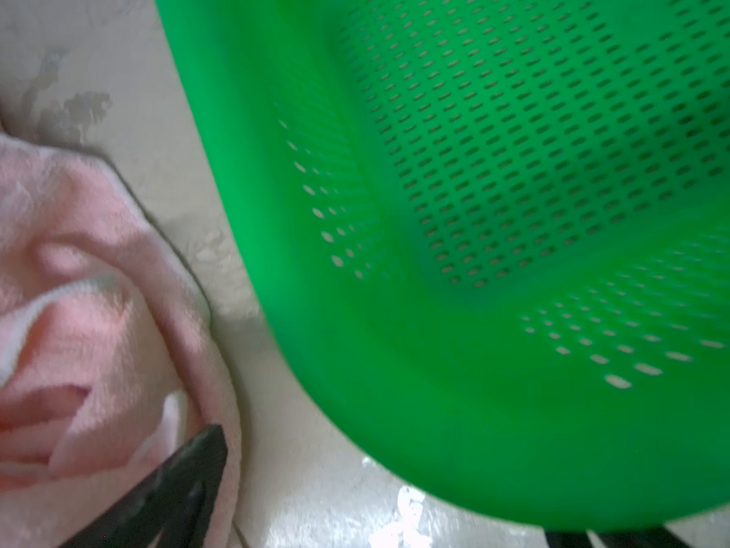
<question>Tell me how far into the scene point (x=374, y=23) sits, measured from the camera. Measure in cm.</question>
<answer>Estimated at 17.7 cm.</answer>
<question>how far away is point (x=649, y=140) from the camera in this shot
Measure in cm.</question>
<answer>14.4 cm.</answer>
<question>quick q: point (x=228, y=475) farther from cam than point (x=400, y=428)? Answer yes or no.</question>
<answer>Yes.</answer>
<question>What's the depth to point (x=306, y=347) (cm)?</question>
<answer>Roughly 7.3 cm.</answer>
<question>Depth estimate for point (x=585, y=487), please. Measure in cm.</question>
<answer>I'd estimate 6.2 cm.</answer>
<question>Compute the depth of point (x=412, y=427) in camera coordinates. Measure in cm.</question>
<answer>It's roughly 7.0 cm from the lens.</answer>
<question>Tell me the distance between point (x=306, y=347) and point (x=412, y=427). Measure in cm.</question>
<answer>Somewhere around 3.0 cm.</answer>
